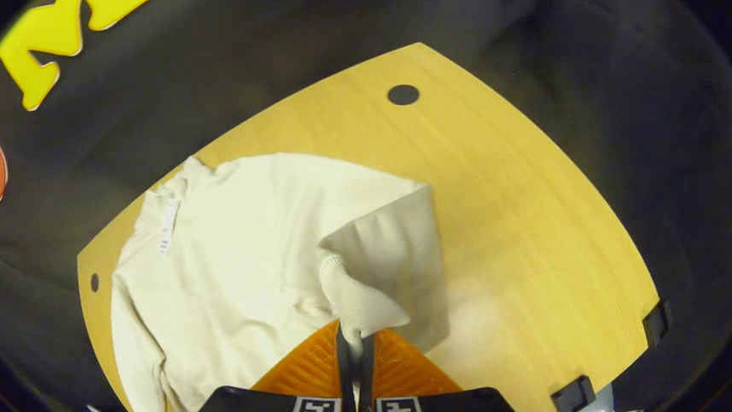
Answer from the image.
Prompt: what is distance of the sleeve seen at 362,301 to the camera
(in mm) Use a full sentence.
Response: The distance from the camera to the sleeve seen at 362,301 is 134 millimeters.

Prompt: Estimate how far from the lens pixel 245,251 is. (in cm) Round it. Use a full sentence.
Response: The z-distance from the camera to pixel 245,251 is 37 centimeters.

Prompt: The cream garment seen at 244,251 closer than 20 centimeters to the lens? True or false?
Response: false

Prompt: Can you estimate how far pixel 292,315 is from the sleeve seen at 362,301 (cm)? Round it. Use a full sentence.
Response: As the crow flies, the sleeve seen at 362,301 to pixel 292,315 is 22 centimeters.

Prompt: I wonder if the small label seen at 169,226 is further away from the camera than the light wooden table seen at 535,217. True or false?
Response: true

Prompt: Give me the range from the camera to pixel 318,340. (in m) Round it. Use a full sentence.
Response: Pixel 318,340 appears at a camera distance of 0.11 meters.

